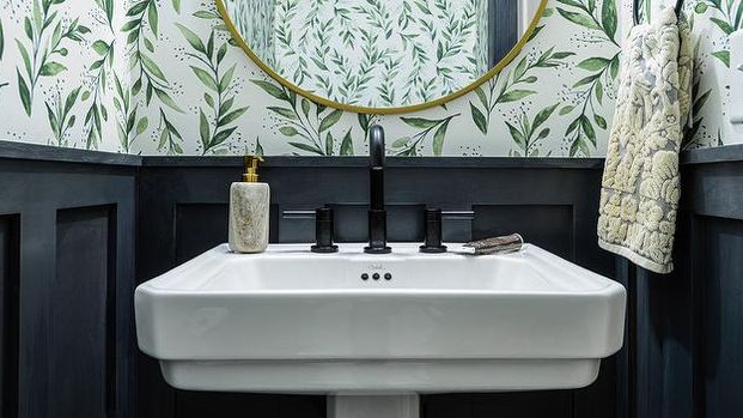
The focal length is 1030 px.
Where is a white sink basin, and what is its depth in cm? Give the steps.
Position in the image: (377, 320)
Edge pixels: (136, 320), (621, 323)
Apparent span = sqrt((621 - 136)**2 + (323 - 320)**2) = 485 px
True span ~ 62.8 cm
Distance = focal length * true span / apparent span = 1030 * 62.8 / 485 = 133.4 cm
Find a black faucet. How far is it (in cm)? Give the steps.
Position in the image: (377, 193)
Edge pixels: (376, 126), (377, 254)
Apparent span = sqrt((377 - 376)**2 + (254 - 126)**2) = 128 px
True span ~ 21.9 cm
Distance = focal length * true span / apparent span = 1030 * 21.9 / 128 = 176.2 cm
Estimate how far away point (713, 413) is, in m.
1.586
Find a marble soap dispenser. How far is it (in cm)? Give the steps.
Position in the image: (249, 211)
Edge pixels: (247, 252), (253, 156)
Apparent span = sqrt((253 - 247)**2 + (252 - 156)**2) = 96 px
True span ~ 16.2 cm
Distance = focal length * true span / apparent span = 1030 * 16.2 / 96 = 173.8 cm
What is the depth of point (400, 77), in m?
1.911
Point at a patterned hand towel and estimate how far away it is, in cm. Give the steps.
Position in the image: (647, 145)
Edge pixels: (635, 262), (667, 8)
Apparent span = sqrt((667 - 635)**2 + (262 - 8)**2) = 256 px
True span ~ 40.8 cm
Distance = focal length * true span / apparent span = 1030 * 40.8 / 256 = 164.2 cm
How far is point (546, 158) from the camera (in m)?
1.892
